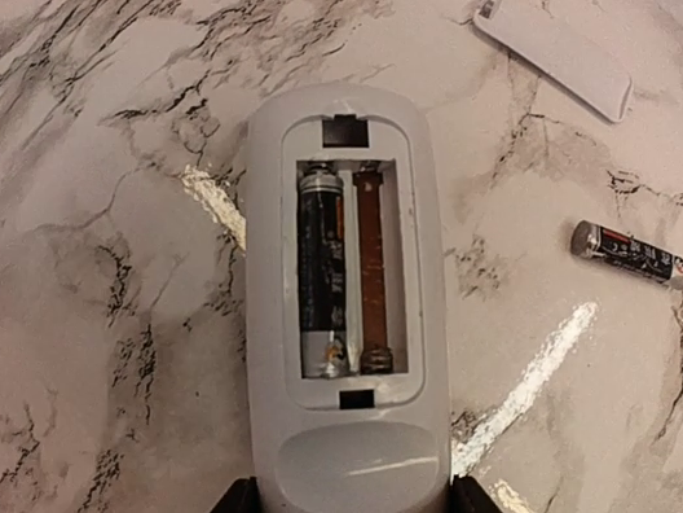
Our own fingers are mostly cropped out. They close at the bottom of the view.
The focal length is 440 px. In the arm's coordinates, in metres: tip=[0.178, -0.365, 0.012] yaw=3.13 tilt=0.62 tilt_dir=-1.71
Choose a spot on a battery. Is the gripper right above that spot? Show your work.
Battery: pixel (594, 241)
Going straight down, the gripper lands at: (355, 500)
Error right in the image ≈ 0.065 m
Error up in the image ≈ 0.062 m
Image right, in the arm's axes = (cos(yaw), sin(yaw)) = (cos(3.13), sin(3.13)) = (-1.000, 0.012)
Image up, in the arm's axes = (-sin(yaw), cos(yaw)) = (-0.012, -1.000)
Move = error right · image right + error up · image up = 0.065 · (-1.000, 0.012) + 0.062 · (-0.012, -1.000) = (-0.066, -0.061) m
Goal = tip + move = (0.178, -0.365) + (-0.066, -0.061) = (0.112, -0.426) m
Length of the move = √((-0.066)² + (-0.061)²) = 0.090 m
Lined up (within 0.02 m)? 0.090 ≥ 0.02, so no
